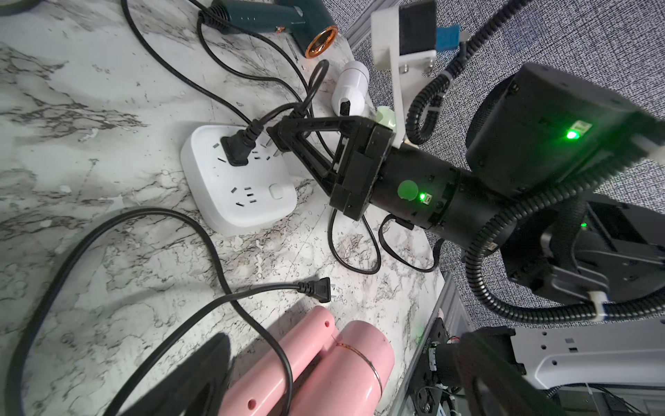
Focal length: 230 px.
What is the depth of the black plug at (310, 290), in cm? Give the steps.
True size ~ 3.8 cm
Opposite edges: (298, 292), (330, 289)
Apparent size = sqrt((330 - 298)**2 + (292 - 289)**2) = 32 px
Distance from the camera = focal length * true size / apparent size = 230 * 3.8 / 32 = 27.3 cm
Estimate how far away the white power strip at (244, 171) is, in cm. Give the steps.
True size ~ 9.8 cm
Opposite edges: (191, 193), (282, 157)
Apparent size = sqrt((282 - 191)**2 + (193 - 157)**2) = 98 px
Distance from the camera = focal length * true size / apparent size = 230 * 9.8 / 98 = 23.0 cm
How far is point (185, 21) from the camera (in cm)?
26.3
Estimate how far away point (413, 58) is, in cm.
16.7
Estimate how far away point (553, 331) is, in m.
0.303
